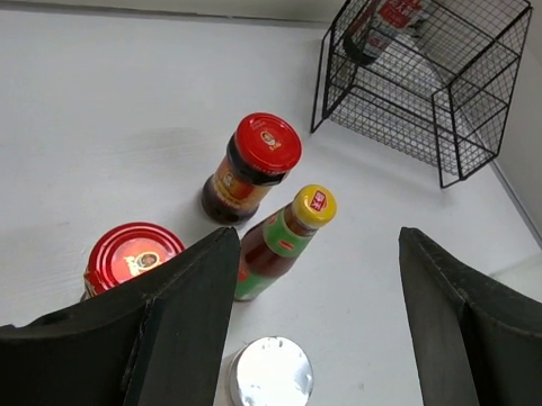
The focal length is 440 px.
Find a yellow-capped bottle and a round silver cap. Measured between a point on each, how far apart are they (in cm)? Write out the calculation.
Yellow-capped bottle: at (273, 245), depth: about 37.0 cm
Round silver cap: at (271, 371), depth: about 29.7 cm
Gap across the image: about 7.6 cm
Depth gap = 37.0 - 29.7 = 7.3 cm
Distance = sqrt(gap across the image^2 + depth gap^2) = sqrt(7.6^2 + 7.3^2) = 10.5 cm
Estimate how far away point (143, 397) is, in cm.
7.6
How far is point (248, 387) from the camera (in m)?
0.28
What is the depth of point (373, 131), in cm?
70.9
